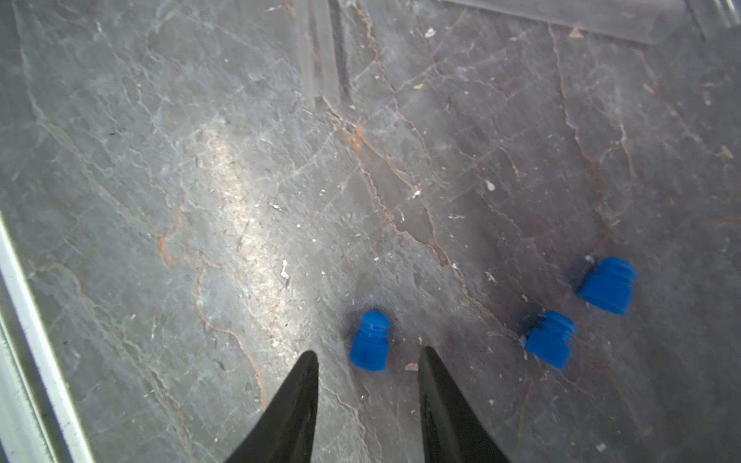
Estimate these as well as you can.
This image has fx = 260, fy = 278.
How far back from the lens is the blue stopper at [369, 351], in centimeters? Approx. 11.7 centimeters
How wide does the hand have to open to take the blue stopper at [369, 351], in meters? Approx. 0.016 meters
